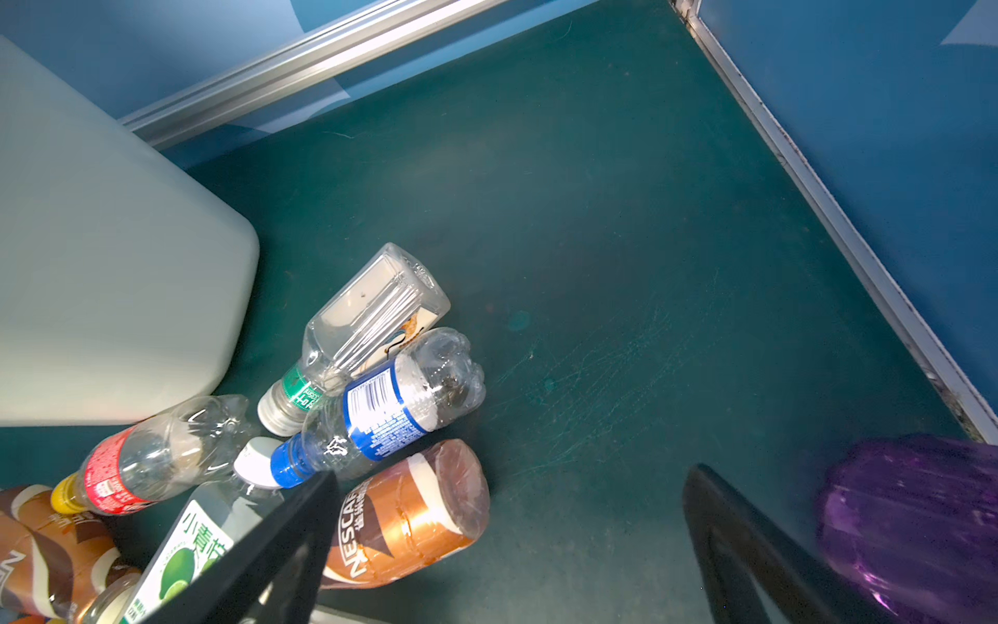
### From the camera's view, would pushing the blue-capped bottle at (x=424, y=388) on its left side make it slide toward the purple vase?
Yes

### For a person facing the camera, which one is on their left, the purple vase or the blue-capped bottle at (x=424, y=388)?
The purple vase

### Discarding the one that sits lower in the picture, which of the purple vase or the blue-capped bottle at (x=424, y=388) is kept?
The blue-capped bottle

